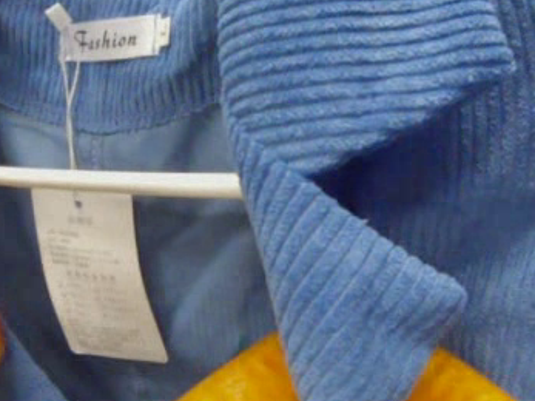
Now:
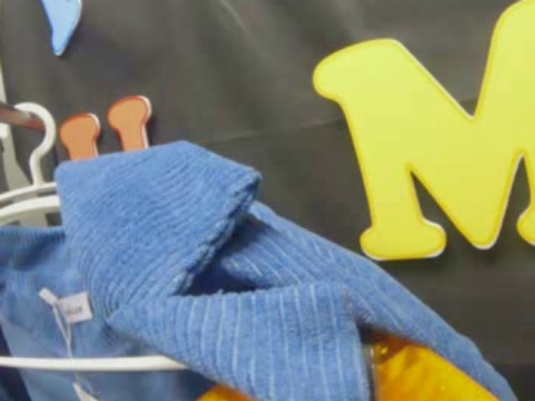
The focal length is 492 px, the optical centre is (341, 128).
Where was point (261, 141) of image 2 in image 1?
hidden
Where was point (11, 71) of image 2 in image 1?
out of view
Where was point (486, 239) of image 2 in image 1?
hidden
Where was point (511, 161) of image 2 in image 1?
out of view
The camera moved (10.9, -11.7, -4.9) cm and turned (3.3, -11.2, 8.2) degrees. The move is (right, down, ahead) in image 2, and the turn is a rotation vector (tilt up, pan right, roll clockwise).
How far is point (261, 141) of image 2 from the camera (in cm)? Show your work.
In image 1: hidden, so can't triangulate
Depth ~ 66.9 cm
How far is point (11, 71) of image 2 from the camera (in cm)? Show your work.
In image 1: out of view, so can't triangulate
Depth ~ 100.8 cm
